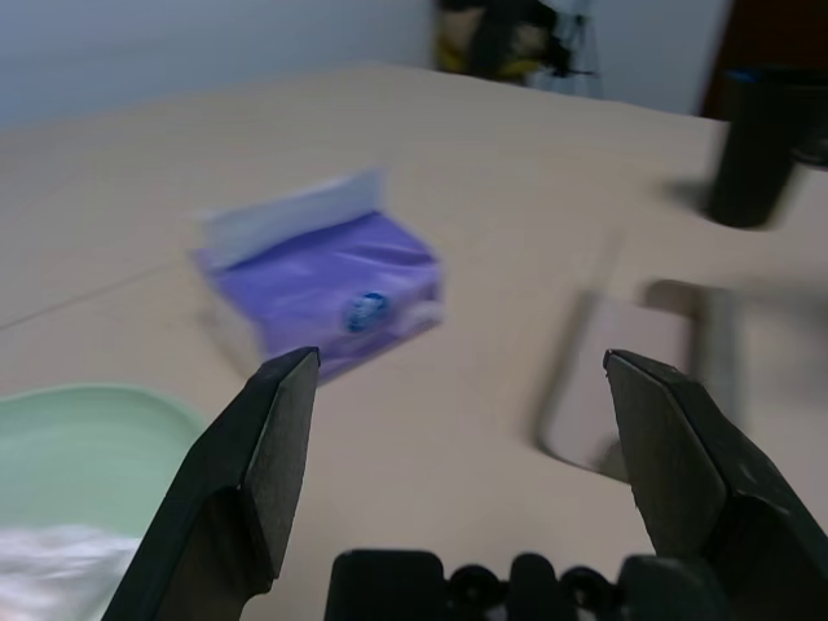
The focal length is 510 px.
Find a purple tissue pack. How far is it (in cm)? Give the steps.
Position in the image: (305, 268)
Edges: (296, 194), (345, 369)
Apparent span = √((345 - 296)² + (369 - 194)²) = 182 px
Physical span ≈ 9.7 cm
Distance from the camera = focal length · physical span / apparent span = 510 · 9.7 / 182 = 27.2 cm
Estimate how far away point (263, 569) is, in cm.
8.3
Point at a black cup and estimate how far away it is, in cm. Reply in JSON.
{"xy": [778, 104], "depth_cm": 36.6}
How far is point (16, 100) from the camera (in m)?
1.050
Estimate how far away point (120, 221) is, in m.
0.470
